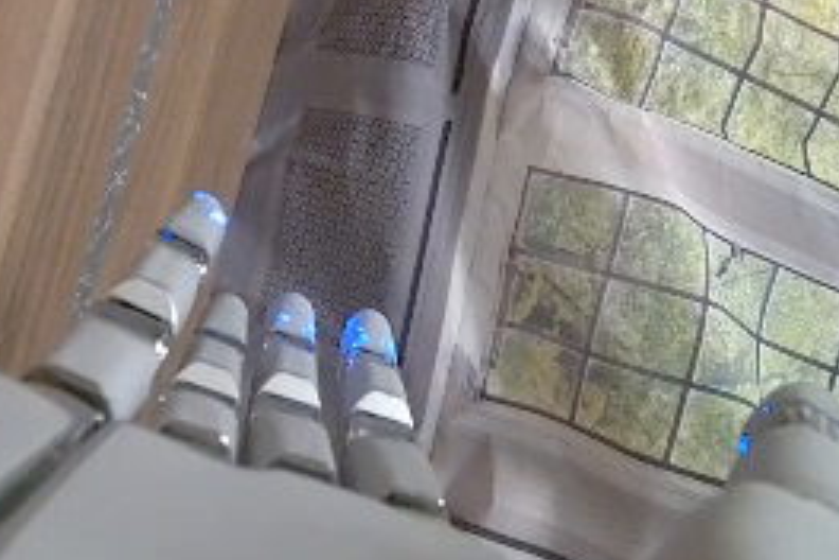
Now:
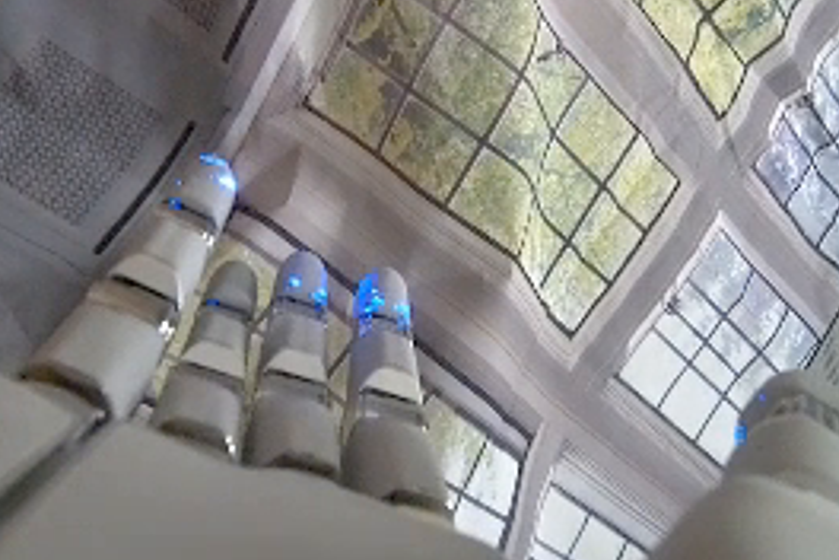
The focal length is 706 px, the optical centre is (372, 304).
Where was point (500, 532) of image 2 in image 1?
out of view
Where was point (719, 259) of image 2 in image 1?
out of view
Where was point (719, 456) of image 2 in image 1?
out of view
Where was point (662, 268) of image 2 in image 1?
out of view
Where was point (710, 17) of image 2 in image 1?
out of view
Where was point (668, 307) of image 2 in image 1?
out of view
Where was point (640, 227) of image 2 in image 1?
out of view
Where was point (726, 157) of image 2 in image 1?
out of view
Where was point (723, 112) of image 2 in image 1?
out of view
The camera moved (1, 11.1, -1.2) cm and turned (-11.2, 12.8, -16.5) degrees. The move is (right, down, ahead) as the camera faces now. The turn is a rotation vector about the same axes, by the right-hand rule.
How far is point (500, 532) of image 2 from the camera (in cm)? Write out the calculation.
Same point in image 1: out of view, so can't triangulate
Depth ≈ 62.5 cm
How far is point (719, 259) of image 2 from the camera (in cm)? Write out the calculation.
Same point in image 1: out of view, so can't triangulate
Depth ≈ 68.1 cm
